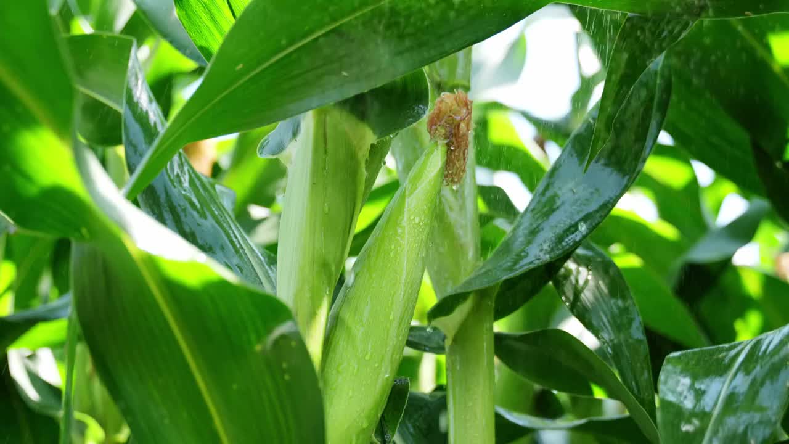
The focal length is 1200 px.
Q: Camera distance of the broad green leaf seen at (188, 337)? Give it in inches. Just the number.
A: 26.6
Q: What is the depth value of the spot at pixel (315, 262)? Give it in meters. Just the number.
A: 0.807
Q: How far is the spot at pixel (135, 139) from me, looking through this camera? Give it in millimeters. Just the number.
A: 859
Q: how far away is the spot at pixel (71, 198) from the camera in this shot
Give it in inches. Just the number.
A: 24.5
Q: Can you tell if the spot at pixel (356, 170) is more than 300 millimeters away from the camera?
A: yep
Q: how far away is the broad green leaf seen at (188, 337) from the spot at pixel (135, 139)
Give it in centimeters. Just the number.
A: 23.1
